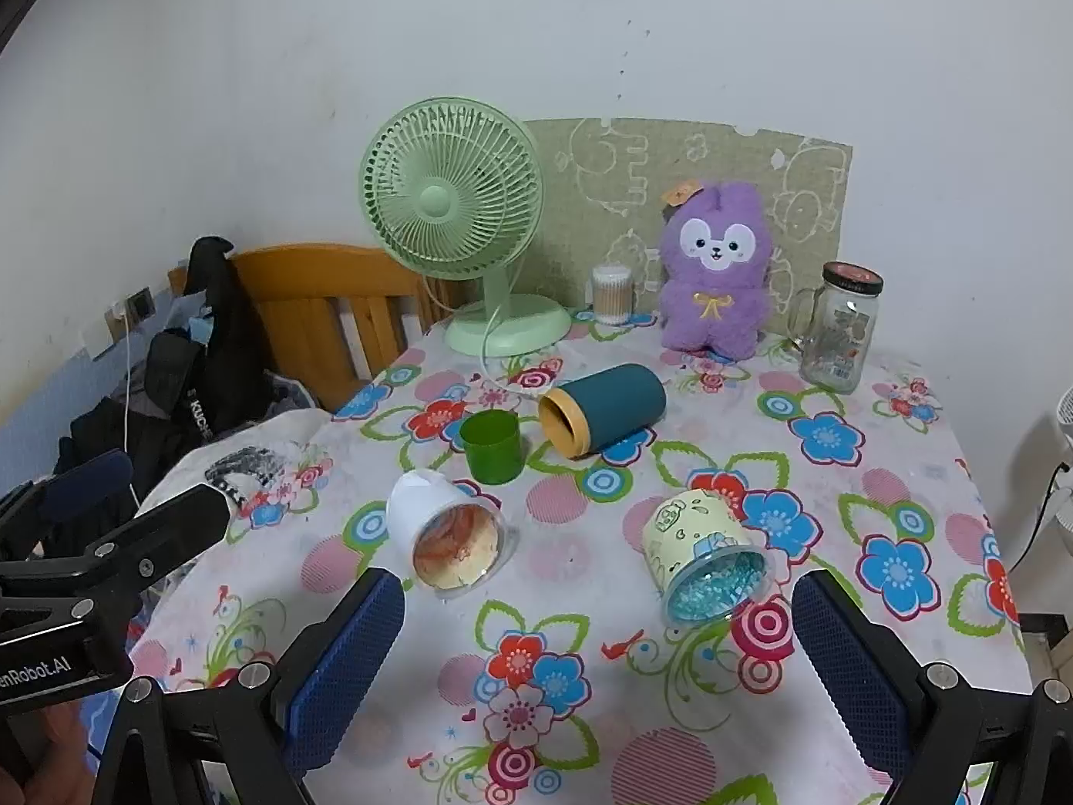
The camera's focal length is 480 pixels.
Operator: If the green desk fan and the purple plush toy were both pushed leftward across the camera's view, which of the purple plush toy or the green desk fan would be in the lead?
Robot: the green desk fan
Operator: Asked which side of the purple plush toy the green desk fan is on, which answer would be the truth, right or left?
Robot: left
